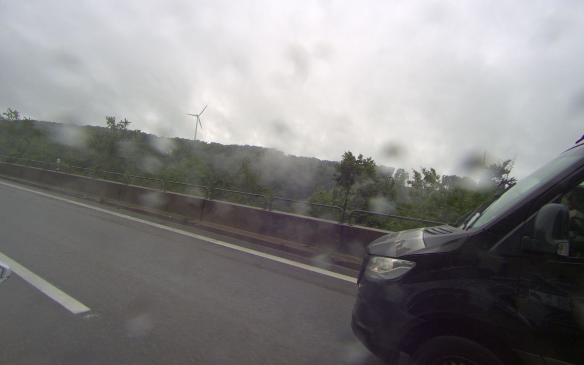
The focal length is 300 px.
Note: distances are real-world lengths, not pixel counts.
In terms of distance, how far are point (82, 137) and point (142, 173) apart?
7.04 m

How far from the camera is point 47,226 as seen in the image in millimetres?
6851

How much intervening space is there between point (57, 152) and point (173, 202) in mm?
27080

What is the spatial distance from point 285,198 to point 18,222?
6.31m

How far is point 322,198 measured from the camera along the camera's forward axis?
1954 cm

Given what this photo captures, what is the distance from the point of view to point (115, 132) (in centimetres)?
3314

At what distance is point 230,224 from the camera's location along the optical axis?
946 centimetres

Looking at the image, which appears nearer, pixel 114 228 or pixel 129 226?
pixel 114 228

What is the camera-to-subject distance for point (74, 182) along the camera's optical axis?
47.9 feet

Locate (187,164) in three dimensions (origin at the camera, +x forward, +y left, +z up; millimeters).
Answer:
(32139, 11297, 2710)

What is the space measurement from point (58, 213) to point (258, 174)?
47.5 ft

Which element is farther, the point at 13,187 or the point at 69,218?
the point at 13,187

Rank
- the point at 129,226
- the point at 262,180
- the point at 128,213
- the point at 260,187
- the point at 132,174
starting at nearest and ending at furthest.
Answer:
1. the point at 129,226
2. the point at 128,213
3. the point at 260,187
4. the point at 262,180
5. the point at 132,174

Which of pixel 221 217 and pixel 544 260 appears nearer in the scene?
pixel 544 260

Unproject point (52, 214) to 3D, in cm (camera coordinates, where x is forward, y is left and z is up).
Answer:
(832, 669, -63)

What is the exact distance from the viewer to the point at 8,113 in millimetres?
39020

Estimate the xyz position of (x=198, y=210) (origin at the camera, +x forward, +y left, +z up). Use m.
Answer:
(10.29, 3.27, -0.64)

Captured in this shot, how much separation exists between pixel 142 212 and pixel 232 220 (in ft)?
12.2

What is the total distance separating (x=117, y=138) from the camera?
31069 mm

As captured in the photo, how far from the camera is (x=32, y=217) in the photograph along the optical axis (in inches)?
301

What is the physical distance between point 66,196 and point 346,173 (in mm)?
12673

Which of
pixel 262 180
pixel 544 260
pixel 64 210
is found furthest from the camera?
pixel 262 180

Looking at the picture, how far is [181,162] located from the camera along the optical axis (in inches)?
1212
